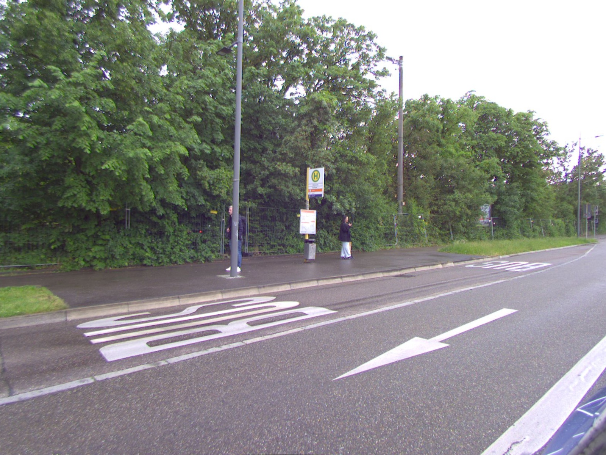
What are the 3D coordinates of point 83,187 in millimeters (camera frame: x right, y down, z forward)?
(-5684, -993, 9458)

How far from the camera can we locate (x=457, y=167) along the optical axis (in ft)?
91.6

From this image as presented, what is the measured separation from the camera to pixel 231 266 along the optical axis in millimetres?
10035

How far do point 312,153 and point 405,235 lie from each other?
30.9 ft

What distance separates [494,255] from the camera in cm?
1847

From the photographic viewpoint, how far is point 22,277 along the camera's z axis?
9.21m

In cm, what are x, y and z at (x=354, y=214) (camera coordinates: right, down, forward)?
(266, -63, 1970)

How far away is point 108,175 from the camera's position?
32.8 feet

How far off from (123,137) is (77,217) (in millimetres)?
3234

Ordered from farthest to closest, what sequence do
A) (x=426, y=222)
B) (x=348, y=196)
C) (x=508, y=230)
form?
(x=508, y=230), (x=426, y=222), (x=348, y=196)

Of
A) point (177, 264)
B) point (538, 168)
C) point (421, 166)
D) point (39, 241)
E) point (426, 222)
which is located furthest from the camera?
point (538, 168)

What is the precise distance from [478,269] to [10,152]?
49.3 feet

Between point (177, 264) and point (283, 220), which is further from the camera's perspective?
point (283, 220)

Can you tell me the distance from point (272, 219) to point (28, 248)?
1083cm

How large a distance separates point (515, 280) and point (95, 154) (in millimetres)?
12265

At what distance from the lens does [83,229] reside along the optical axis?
1097cm

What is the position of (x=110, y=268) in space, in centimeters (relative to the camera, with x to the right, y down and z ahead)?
(-569, 117, 1089)

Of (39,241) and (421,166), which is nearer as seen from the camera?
(39,241)

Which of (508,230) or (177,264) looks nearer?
(177,264)

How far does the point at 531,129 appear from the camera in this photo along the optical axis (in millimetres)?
35930

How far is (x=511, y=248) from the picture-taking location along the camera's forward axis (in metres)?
20.5

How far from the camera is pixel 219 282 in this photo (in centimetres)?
895

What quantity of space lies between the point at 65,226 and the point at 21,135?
3.20 m
